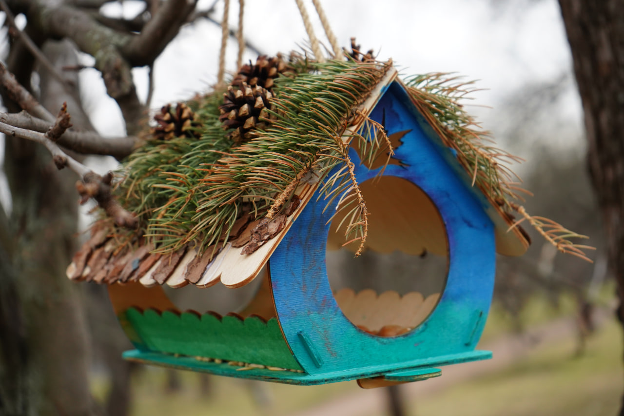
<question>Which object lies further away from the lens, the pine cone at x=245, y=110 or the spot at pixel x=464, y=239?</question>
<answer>The spot at pixel x=464, y=239.</answer>
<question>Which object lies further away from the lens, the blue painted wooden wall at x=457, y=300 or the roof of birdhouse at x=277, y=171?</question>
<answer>The blue painted wooden wall.</answer>
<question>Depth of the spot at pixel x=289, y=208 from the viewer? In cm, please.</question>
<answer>Estimated at 48.8 cm.</answer>
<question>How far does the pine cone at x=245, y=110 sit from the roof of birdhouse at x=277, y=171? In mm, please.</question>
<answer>61 mm or so.</answer>
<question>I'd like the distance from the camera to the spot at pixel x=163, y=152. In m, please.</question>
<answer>Somewhere near 0.599 m.</answer>
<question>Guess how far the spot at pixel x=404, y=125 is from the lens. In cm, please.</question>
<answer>It's about 57.0 cm away.</answer>
